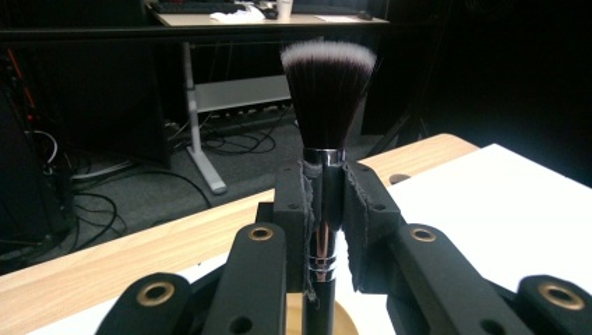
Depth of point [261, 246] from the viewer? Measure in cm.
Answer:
6.7 cm
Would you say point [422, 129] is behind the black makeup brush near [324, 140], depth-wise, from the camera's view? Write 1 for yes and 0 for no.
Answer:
1
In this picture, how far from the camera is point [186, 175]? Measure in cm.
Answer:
160.2 cm
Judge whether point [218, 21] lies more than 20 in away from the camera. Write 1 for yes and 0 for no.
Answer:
1
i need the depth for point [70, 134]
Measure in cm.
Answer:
147.6 cm
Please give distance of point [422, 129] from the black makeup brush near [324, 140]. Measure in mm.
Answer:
1667 mm
